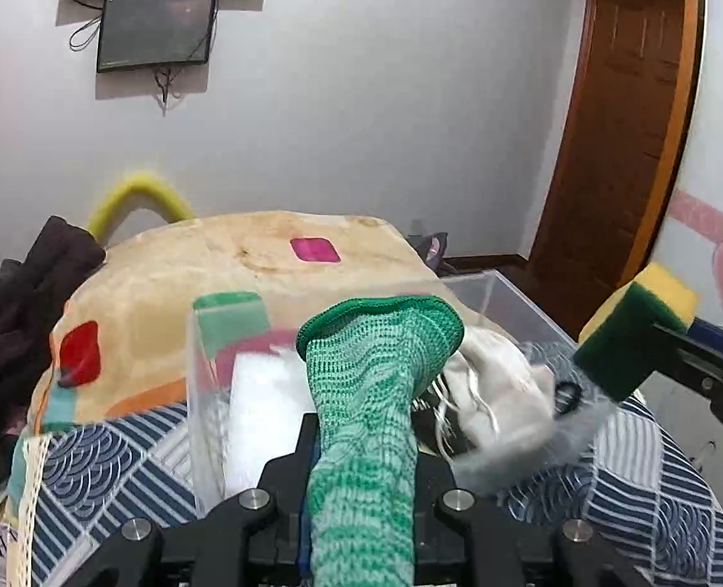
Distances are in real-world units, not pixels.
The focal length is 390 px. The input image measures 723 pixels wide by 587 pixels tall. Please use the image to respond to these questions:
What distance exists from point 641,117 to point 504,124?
0.75m

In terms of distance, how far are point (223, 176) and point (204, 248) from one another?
0.85 metres

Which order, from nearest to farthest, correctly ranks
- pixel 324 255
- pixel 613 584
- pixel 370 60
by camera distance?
1. pixel 613 584
2. pixel 324 255
3. pixel 370 60

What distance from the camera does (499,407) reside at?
0.22 meters

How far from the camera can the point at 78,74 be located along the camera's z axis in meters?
0.92

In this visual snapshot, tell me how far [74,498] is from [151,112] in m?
1.34

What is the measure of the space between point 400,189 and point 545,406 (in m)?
1.64

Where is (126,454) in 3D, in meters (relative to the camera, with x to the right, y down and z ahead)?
(-0.160, 0.106, 0.214)

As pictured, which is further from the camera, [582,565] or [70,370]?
[70,370]

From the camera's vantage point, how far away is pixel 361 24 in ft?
4.21

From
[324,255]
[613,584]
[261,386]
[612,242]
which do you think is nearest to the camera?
[613,584]

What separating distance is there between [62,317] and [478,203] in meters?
1.96

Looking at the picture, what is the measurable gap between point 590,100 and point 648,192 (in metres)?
0.62

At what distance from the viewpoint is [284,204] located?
61.24 inches

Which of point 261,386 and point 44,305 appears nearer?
point 261,386

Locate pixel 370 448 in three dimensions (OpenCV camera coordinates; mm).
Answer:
(2, 34, 82)

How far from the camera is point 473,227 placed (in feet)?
6.88

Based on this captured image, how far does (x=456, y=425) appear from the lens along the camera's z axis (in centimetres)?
22.0

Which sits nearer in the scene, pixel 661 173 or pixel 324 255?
pixel 324 255

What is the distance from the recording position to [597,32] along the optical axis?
1496 millimetres

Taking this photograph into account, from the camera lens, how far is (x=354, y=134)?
1530 mm

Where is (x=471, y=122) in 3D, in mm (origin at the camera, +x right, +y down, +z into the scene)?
(534, -844, 1736)

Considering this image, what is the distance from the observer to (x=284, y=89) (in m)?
1.31
